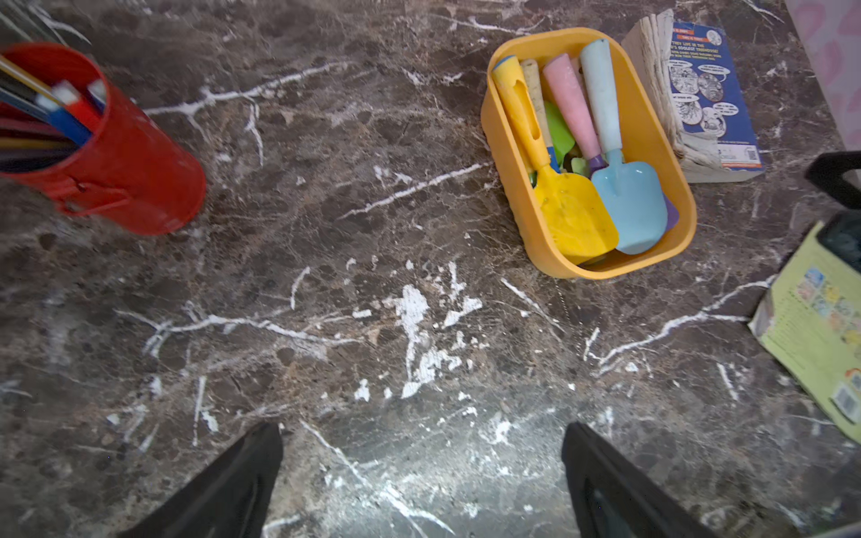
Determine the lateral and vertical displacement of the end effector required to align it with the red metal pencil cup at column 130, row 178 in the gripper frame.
Left: 0.223 meters, up: 0.041 meters.
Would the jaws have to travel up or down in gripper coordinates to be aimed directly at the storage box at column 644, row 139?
Up.
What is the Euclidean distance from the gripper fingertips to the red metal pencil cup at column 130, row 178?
0.285 meters.
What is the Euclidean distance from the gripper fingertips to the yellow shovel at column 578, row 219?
0.286 meters.
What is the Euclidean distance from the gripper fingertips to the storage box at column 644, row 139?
0.380 meters.
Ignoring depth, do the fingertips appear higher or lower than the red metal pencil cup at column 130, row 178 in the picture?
Lower.
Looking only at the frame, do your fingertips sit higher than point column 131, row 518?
Yes.
